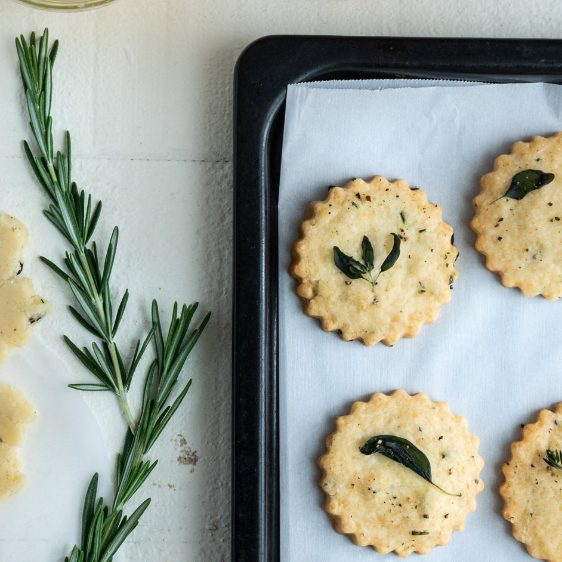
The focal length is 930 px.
The sage leaf seen at (403,456) — real length? Tell me briefly.
Maybe 3.5 cm.

I'd like the distance from the camera to the sage leaf seen at (403,456). Tell me briefly.
30.6 cm, roughly.

